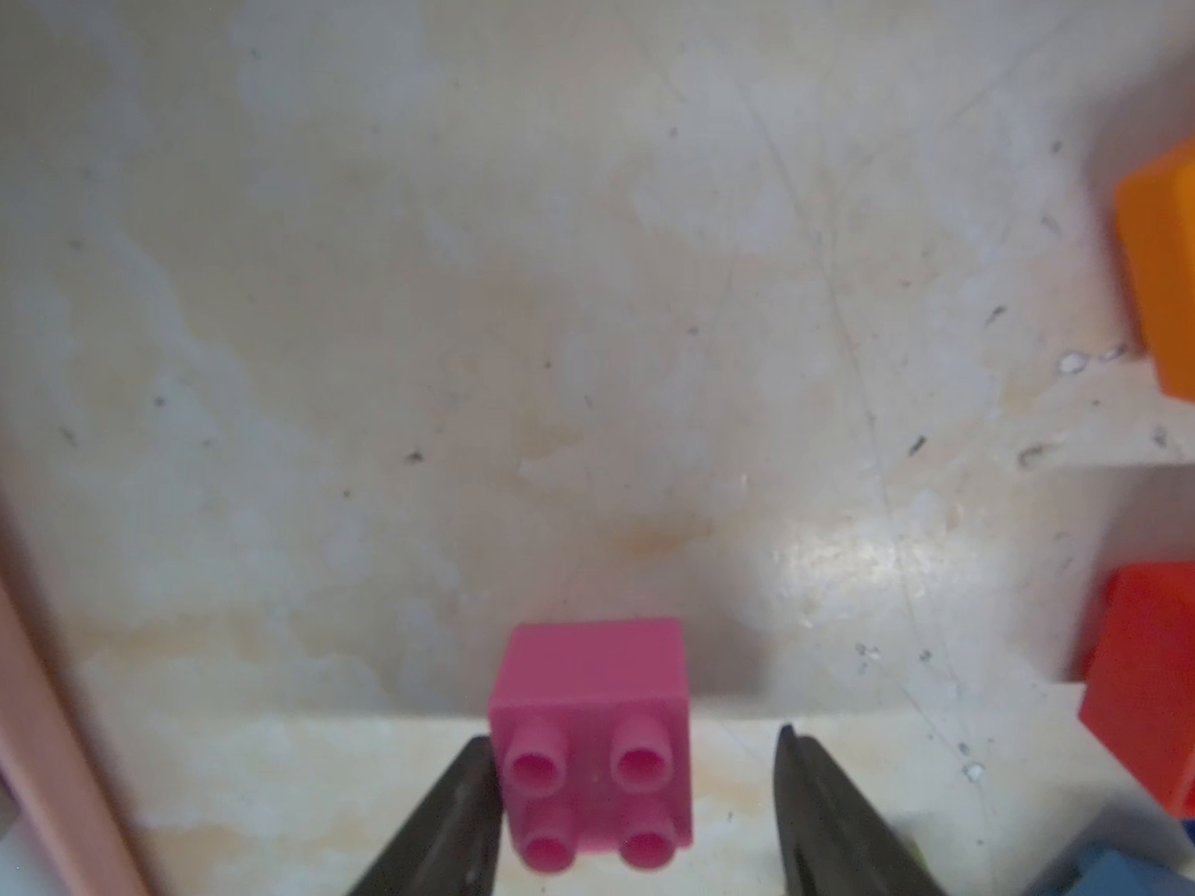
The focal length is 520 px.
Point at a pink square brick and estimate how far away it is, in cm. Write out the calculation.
Pixel: (590, 686)
Opposite edges: (494, 751), (688, 743)
Size in the image = sqrt((688 - 494)^2 + (751 - 743)^2) = 194 px
Actual size ≈ 3.0 cm
Depth = focal length * actual size / size in the image = 520 * 3.0 / 194 = 8.0 cm
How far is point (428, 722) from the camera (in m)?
0.103
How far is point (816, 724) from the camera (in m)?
0.102
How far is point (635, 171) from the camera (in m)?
0.072
